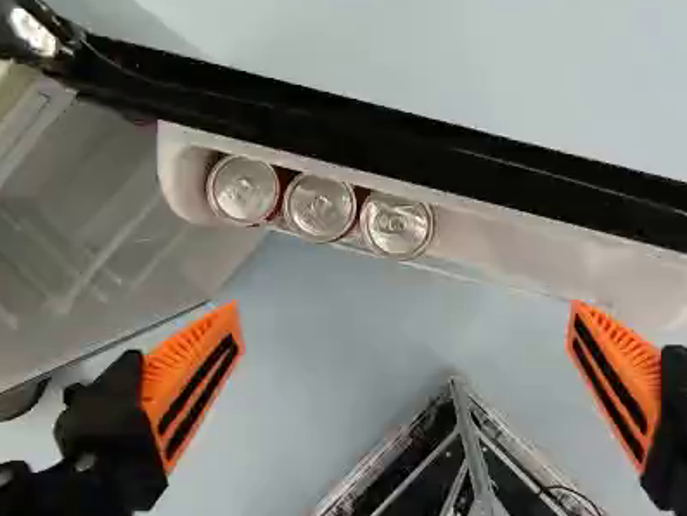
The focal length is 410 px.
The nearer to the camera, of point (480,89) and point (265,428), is point (480,89).
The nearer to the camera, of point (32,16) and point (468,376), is point (32,16).
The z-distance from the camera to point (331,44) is 989 millimetres.
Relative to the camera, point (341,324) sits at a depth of 1054 millimetres.
